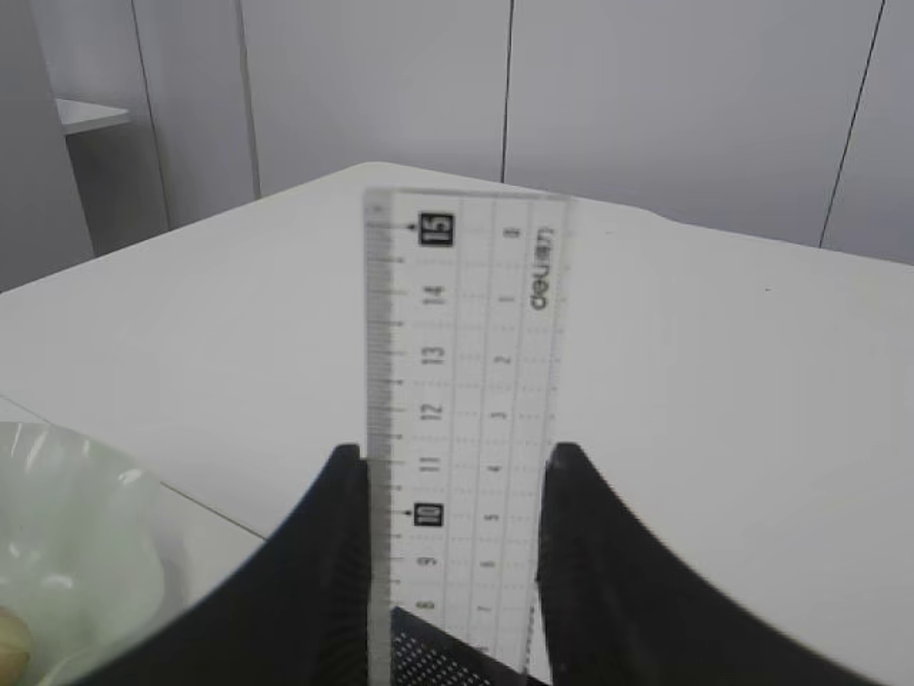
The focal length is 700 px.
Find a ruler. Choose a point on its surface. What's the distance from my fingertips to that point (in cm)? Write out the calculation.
Where the fingertips would meet: pixel (453, 463), depth ~ 12.1 cm
Ruler: pixel (464, 267), depth ~ 9.8 cm
Ahead = object depth - fingertip depth = 9.8 - 12.1 = -2.3 cm
Right of the fingertips ~ 0.2 cm
Down from the fingertips ~ -3.2 cm
Straight-line distance = sqrt(ahead**2 + right**2 + down**2) = sqrt((-2.3)**2 + 0.2**2 + (-3.2)**2) = 3.9 cm
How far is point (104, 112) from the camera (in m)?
1.385
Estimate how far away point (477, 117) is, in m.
0.952
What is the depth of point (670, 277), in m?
0.644
